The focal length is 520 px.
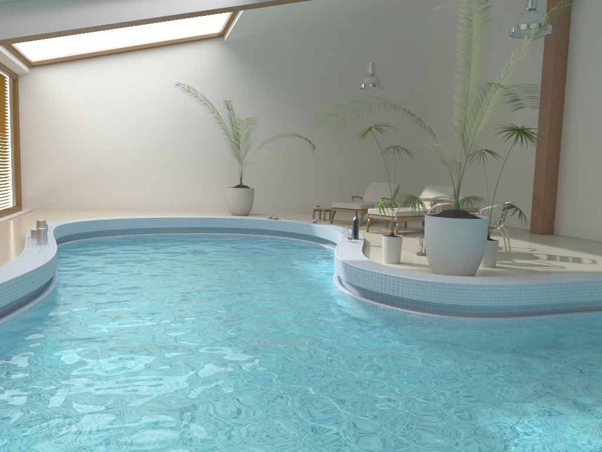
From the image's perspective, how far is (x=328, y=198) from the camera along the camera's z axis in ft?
45.7

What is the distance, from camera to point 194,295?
5.47 metres

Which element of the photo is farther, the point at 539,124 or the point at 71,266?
the point at 539,124

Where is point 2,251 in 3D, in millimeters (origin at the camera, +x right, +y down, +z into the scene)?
(-3643, 305, 6365)

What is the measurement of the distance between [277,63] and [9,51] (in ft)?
19.6

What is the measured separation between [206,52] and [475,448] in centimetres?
1179

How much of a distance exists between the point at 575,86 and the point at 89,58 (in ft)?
33.5

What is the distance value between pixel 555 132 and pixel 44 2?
880 centimetres

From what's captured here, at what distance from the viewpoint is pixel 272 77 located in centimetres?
1315

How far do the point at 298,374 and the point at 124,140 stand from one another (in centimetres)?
1024

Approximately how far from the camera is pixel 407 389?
324 centimetres

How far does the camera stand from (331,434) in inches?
105

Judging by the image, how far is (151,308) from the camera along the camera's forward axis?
493 centimetres

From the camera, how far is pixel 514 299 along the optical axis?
4908mm

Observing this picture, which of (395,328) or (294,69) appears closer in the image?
(395,328)

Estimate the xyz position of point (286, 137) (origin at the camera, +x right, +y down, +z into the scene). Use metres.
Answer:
(-0.39, -2.28, 13.41)

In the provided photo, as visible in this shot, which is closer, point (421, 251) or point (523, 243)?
point (421, 251)

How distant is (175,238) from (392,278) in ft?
18.7

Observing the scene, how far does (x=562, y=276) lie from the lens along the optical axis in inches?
209

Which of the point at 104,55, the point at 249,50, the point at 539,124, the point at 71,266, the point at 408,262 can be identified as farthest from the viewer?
the point at 249,50

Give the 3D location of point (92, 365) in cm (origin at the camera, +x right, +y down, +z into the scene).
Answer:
(-140, 93, 349)

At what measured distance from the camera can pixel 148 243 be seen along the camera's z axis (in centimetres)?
912

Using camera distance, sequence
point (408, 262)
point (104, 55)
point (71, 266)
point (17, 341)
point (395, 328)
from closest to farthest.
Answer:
point (17, 341) < point (395, 328) < point (408, 262) < point (71, 266) < point (104, 55)
